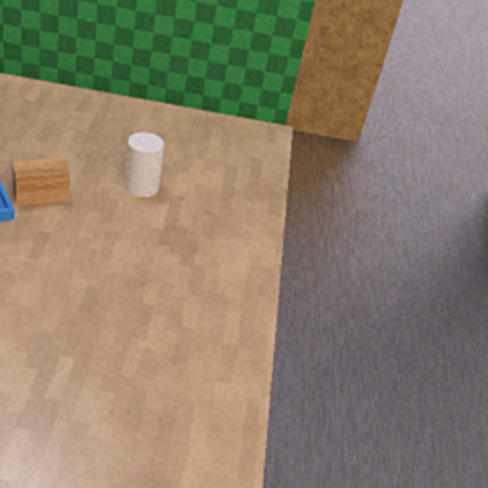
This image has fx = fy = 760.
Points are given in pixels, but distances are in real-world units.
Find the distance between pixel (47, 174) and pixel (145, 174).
113 mm

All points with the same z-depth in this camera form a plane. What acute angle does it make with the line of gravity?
39 deg

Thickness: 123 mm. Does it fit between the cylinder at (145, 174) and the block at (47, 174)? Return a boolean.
False

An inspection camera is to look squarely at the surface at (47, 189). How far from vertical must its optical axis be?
90 deg

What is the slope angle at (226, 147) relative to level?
0 deg

